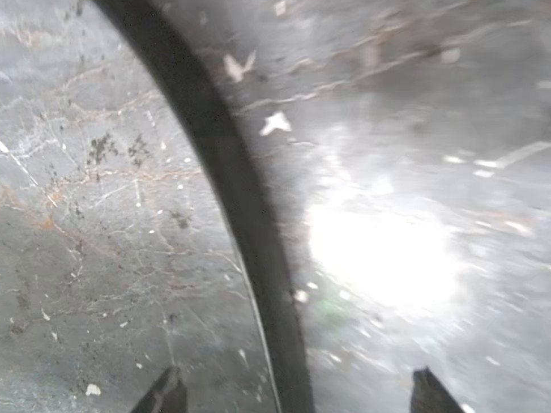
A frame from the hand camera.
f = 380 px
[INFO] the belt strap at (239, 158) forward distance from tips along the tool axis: 2.9 inches
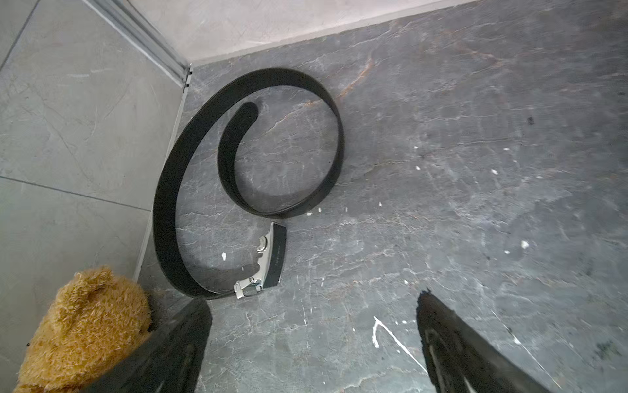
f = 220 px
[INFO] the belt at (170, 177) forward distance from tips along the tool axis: 10.3 inches
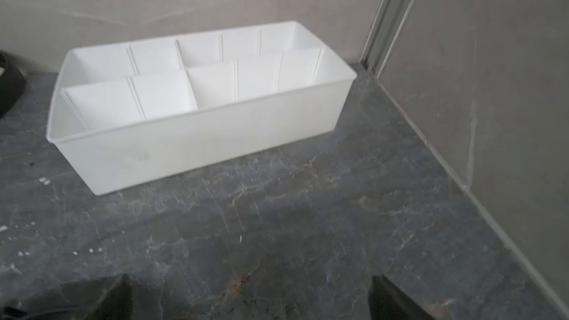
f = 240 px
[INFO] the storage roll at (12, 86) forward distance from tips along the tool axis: 10.4 inches
